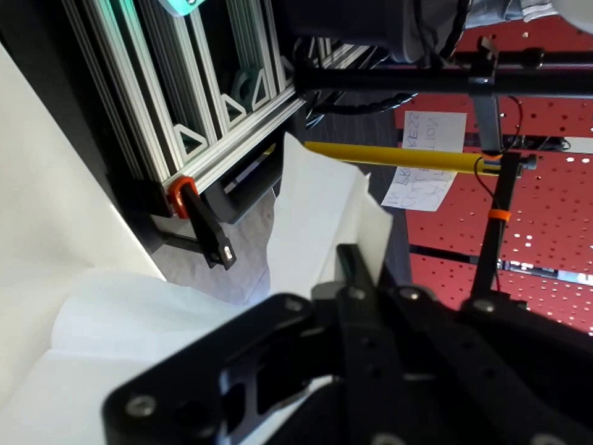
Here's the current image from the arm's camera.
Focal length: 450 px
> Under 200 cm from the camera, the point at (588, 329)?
no
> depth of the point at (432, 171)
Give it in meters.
About 1.525 m.
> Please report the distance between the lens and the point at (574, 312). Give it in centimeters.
About 396.0 cm from the camera.
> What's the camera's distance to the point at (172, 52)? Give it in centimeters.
I'd say 41.1 cm.
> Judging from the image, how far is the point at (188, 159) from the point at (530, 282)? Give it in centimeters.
It comes to 415.6 cm.
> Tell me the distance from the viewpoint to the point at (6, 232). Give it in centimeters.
Close to 23.5 cm.
